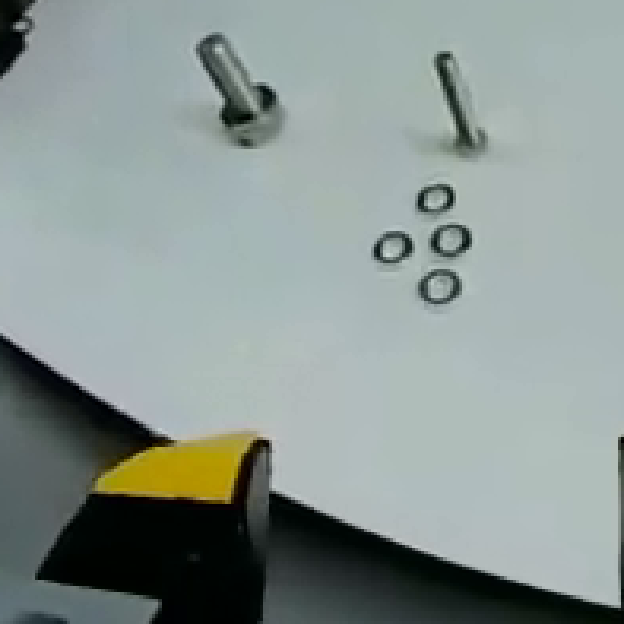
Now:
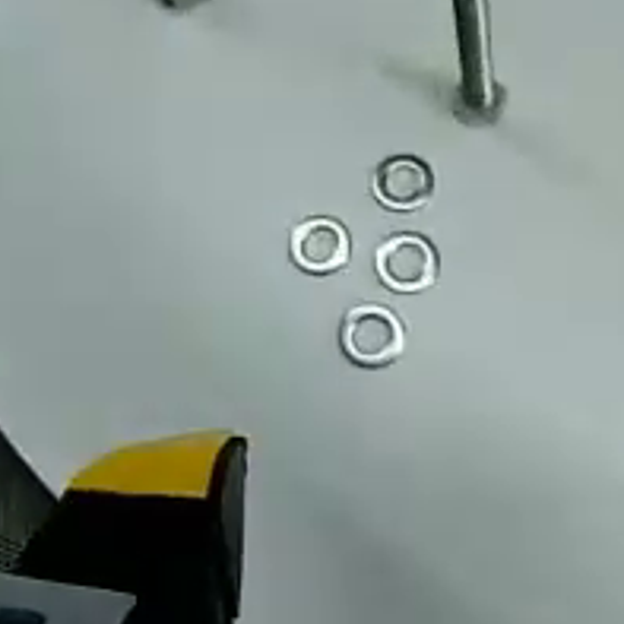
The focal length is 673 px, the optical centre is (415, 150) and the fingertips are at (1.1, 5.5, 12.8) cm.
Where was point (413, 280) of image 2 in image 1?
[460, 251]
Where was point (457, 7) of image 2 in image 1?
[442, 77]
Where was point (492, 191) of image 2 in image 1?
[502, 193]
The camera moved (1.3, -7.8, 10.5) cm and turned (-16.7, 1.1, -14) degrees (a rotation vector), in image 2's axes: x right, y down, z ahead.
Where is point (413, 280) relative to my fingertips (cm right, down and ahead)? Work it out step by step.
Same point in image 1: (460, 251)
Lens distortion: small
With the camera's turn undone = (460, 251) rotated by (16.7, -1.1, 14) degrees = (445, 62)
Disparity in y = 62 - 280 = -218 px
Pixels from centre = 62 - 150 = -88 px
Depth = (focal length · move down - pixels from centre · move ahead) / disparity = (673 · (-7.8) - (-88) · 10.5) / (-218) = (-5249.4 - (-924)) / (-218) = -4325.4 / (-218) = 19.8 cm
Right of the camera = (x - centre x) · depth / focal length = (413 - 415) · 19.8 / 673 = -0.1 cm
Down from the camera = (y - centre y) · depth / focal length = (280 - 150) · 19.8 / 673 = 3.8 cm
Offset = (right, down, depth) - fingertips = (-0.1, 3.8, 19.8) - (1.1, 5.5, 12.8) = (-1.2, -1.7, 7.0) cm
Between the fingers? no
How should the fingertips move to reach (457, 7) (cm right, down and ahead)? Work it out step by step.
Same point in image 1: (442, 77)
Lens distortion: small
With the camera's turn undone = (442, 77) rotated by (16.7, -1.1, 14) degrees = (474, -124)
Disparity in y = -124 - 7 = -131 px
Pixels from centre = -124 - 150 = -274 px
Depth = (focal length · move down - pixels from centre · move ahead) / disparity = (673 · (-7.8) - (-274) · 10.5) / (-131) = (-5249.4 - (-2877)) / (-131) = -2372.4 / (-131) = 18.1 cm
Right of the camera = (x - centre x) · depth / focal length = (457 - 415) · 18.1 / 673 = 1.1 cm
Down from the camera = (y - centre y) · depth / focal length = (7 - 150) · 18.1 / 673 = -3.8 cm
Offset = (right, down, depth) - fingertips = (1.1, -3.8, 18.1) - (1.1, 5.5, 12.8) = (0.0, -9.3, 5.3) cm
Between the fingers? no
